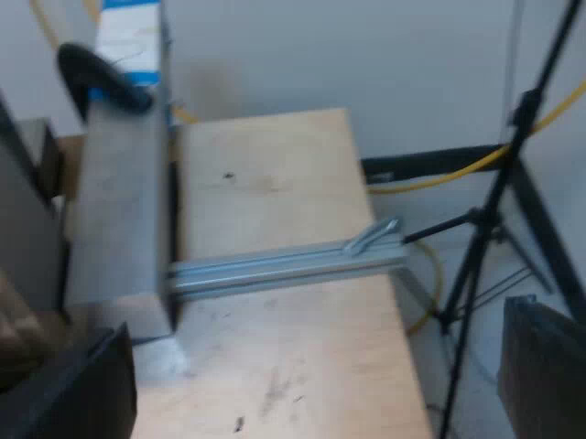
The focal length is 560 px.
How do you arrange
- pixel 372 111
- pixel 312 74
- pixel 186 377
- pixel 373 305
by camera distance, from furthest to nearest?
pixel 372 111, pixel 312 74, pixel 373 305, pixel 186 377

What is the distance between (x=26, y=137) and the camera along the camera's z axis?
2.036ft

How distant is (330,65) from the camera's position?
1.29 m

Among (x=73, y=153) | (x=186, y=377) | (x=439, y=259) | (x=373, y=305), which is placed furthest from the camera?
(x=439, y=259)

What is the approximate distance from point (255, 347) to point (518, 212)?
134.2cm

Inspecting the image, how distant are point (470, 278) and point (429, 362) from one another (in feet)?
1.05

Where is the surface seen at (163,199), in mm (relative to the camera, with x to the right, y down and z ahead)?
(-142, -31, 577)

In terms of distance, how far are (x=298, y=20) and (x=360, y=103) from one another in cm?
29.6

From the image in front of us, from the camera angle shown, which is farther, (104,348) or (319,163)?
(319,163)

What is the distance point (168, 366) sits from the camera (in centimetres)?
52.4

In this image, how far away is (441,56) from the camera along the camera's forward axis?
1318mm

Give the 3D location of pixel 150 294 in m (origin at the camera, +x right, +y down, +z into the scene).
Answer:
(-0.130, 0.057, 0.484)

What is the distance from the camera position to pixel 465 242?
5.264ft

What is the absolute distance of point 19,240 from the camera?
1.363 feet

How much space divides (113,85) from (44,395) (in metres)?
0.59

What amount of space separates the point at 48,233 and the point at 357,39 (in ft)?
3.10

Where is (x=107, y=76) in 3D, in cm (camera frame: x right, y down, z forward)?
(-20.9, -16.5, 60.8)

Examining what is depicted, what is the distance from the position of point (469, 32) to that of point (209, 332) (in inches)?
40.44

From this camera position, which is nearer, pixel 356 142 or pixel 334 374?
pixel 334 374

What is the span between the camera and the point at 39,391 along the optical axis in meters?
0.08

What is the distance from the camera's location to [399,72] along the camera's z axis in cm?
133.9

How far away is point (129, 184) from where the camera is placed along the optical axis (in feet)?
1.84

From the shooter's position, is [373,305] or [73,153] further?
[73,153]
